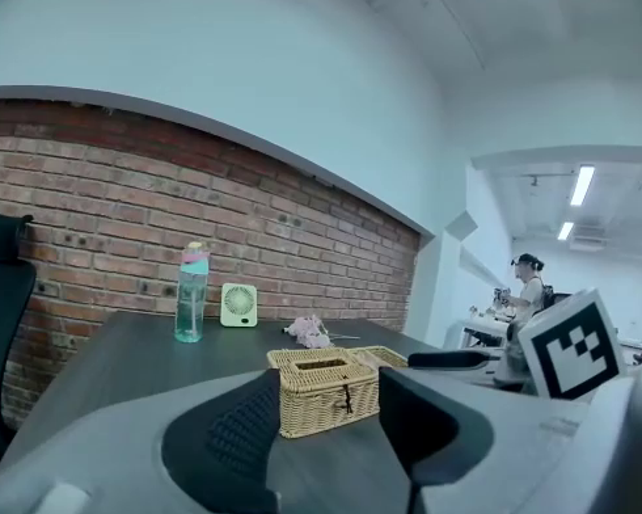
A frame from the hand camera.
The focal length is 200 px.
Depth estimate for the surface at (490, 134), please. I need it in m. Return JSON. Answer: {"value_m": 1.20}
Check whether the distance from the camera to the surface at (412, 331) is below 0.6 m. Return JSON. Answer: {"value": false}
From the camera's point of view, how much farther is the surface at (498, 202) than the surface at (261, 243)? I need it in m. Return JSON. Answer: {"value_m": 2.18}
